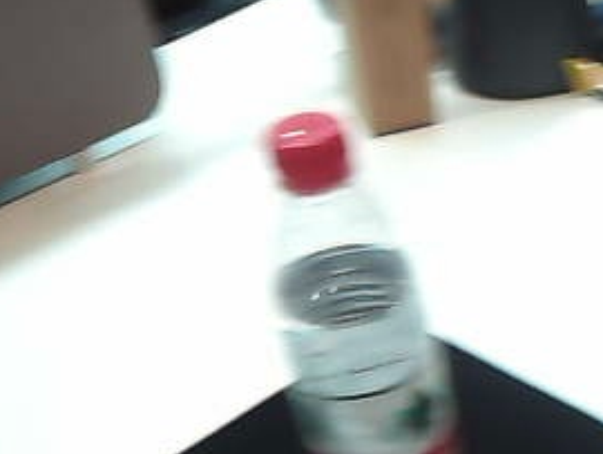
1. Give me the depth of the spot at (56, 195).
approximately 35.1 inches
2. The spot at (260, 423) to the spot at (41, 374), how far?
approximately 6.6 inches
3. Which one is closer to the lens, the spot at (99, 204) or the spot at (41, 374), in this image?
the spot at (41, 374)
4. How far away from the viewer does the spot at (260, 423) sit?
approximately 22.7 inches
